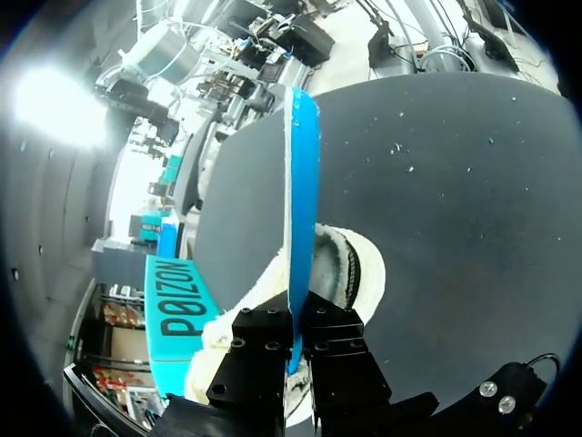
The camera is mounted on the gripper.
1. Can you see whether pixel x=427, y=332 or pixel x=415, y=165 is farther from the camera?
pixel x=415, y=165
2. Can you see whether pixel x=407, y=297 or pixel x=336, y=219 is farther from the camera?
pixel x=336, y=219
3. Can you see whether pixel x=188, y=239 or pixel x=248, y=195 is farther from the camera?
pixel x=188, y=239
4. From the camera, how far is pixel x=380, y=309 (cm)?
12.9
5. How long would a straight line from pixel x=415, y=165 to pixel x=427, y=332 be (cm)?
12.8
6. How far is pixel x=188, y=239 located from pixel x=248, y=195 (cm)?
120.7
